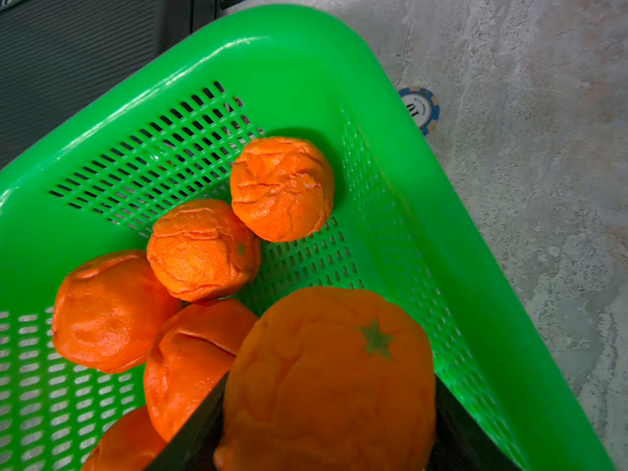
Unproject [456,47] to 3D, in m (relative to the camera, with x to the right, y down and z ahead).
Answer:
(0.110, -0.135, 0.197)

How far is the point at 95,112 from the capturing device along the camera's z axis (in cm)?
13.7

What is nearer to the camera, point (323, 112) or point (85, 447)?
point (323, 112)

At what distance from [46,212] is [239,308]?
0.131 m

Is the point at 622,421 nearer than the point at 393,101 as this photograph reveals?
No

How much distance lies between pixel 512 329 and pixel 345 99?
0.303ft

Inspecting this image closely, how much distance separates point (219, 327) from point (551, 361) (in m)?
0.132

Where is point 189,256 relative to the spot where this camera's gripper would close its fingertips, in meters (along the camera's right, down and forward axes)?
(-0.072, -0.039, 0.051)

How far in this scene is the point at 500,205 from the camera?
0.168m

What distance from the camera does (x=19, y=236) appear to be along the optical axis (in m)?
0.165

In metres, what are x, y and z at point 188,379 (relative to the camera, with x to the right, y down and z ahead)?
(-0.058, 0.062, 0.126)

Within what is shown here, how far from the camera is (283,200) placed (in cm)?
13.9

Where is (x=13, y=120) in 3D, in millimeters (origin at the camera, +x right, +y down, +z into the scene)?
(-251, -89, 231)

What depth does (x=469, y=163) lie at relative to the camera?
179 millimetres

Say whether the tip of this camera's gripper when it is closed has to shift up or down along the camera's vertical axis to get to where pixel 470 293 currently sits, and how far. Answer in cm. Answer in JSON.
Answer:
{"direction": "up", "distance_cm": 3.3}

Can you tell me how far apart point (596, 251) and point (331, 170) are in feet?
0.532

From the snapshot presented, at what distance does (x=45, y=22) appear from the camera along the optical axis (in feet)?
0.814

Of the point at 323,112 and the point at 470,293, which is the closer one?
the point at 470,293

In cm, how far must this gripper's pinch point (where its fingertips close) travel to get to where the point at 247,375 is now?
3.8

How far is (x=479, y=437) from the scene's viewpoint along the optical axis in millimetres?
63

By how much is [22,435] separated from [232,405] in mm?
172

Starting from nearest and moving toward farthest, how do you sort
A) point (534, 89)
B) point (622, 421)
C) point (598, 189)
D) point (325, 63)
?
point (325, 63), point (622, 421), point (598, 189), point (534, 89)

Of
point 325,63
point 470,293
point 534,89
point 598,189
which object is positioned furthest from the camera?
point 534,89

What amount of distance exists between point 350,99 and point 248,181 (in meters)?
0.068

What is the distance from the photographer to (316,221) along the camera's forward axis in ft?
0.496

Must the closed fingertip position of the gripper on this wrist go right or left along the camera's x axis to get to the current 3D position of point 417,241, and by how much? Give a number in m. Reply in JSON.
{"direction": "right", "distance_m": 0.030}

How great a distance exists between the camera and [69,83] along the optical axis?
22.1cm
